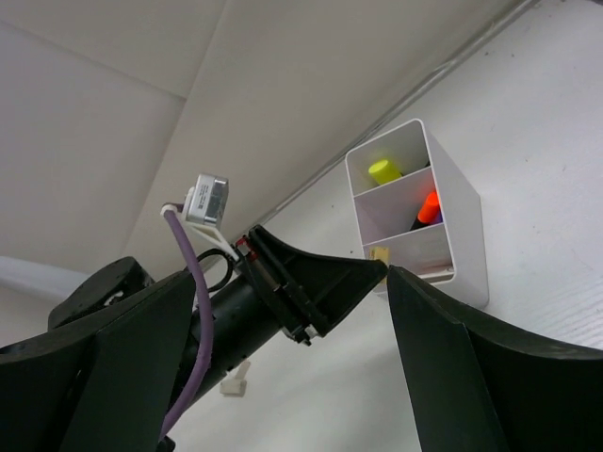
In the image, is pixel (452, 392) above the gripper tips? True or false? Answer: False.
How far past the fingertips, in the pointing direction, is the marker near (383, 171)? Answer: 22.8 cm.
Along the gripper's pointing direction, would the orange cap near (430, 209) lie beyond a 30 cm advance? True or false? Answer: False.
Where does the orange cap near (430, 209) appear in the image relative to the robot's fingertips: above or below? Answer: Above.
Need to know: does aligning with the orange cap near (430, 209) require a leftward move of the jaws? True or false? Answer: False.
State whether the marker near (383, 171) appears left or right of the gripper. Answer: Right.
